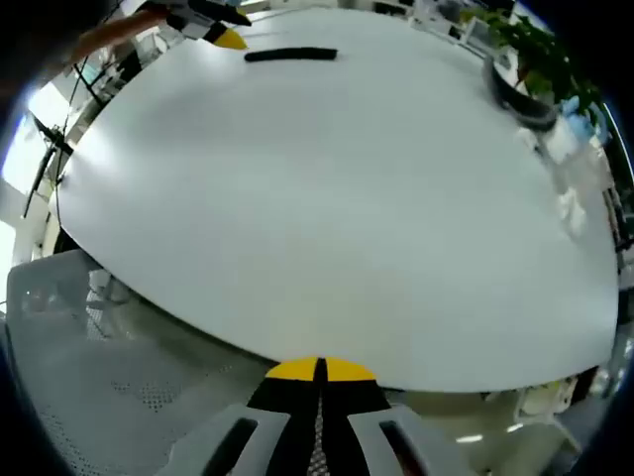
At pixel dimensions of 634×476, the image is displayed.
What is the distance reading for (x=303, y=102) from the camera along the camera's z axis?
175mm

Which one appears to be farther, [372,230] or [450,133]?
[450,133]

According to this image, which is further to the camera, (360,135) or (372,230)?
(360,135)

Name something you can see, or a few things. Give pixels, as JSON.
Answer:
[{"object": "remote", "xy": [291, 56]}]

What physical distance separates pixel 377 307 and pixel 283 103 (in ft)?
0.699

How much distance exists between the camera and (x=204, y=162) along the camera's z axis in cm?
15.9

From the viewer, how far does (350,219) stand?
143mm

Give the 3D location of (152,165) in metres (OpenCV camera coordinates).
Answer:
(-0.188, -0.103, 0.164)

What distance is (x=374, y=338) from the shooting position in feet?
0.412

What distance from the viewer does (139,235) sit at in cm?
14.4

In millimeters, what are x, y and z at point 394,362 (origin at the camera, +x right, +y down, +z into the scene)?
(51, 71, 121)

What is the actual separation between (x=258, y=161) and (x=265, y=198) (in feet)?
0.129

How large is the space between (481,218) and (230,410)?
0.704 ft

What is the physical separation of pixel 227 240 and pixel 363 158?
4.89 inches

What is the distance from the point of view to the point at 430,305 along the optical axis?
5.09 inches

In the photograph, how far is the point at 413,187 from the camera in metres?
0.149

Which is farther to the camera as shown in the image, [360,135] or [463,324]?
[360,135]

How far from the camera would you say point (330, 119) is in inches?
6.60
